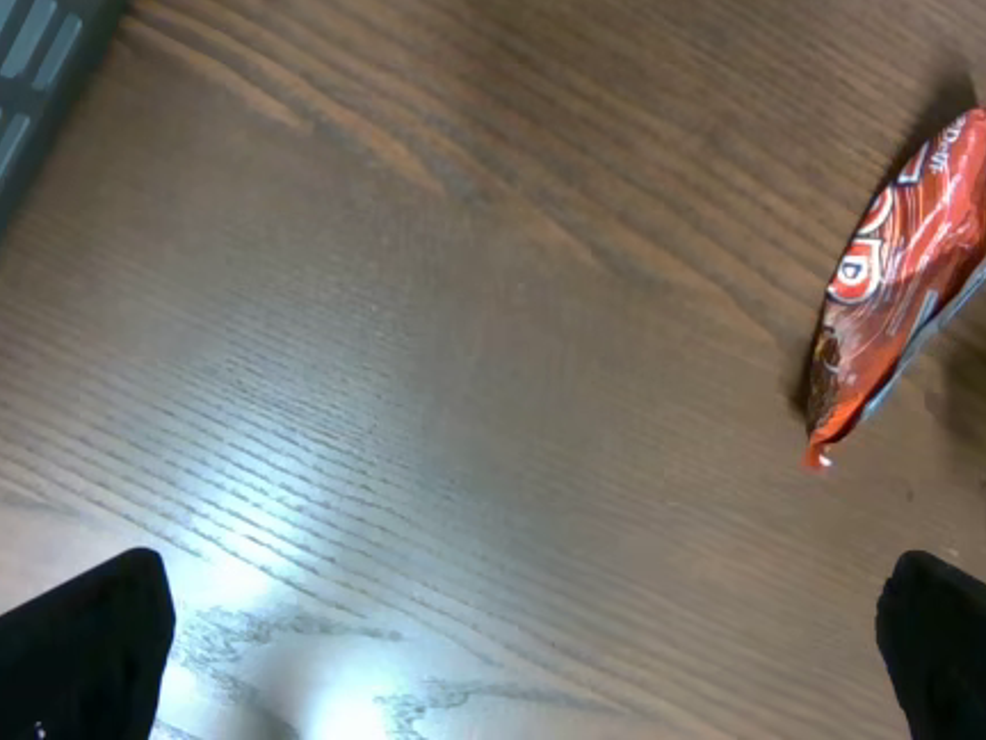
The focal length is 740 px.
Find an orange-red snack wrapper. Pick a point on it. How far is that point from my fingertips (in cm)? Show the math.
Where the fingertips would meet: at (516, 593), depth ~ 9.5 cm
Orange-red snack wrapper: at (932, 238), depth ~ 31.3 cm
Ahead = object depth - fingertip depth = 31.3 - 9.5 = 21.8 cm
Right of the fingertips ~ 17.4 cm
Down from the fingertips ~ -7.3 cm
Total distance = sqrt(ahead**2 + right**2 + down**2) = sqrt(21.8**2 + 17.4**2 + (-7.3)**2) = 28.8 cm
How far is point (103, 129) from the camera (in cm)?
29.3
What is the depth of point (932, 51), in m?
0.331
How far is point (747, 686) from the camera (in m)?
0.347
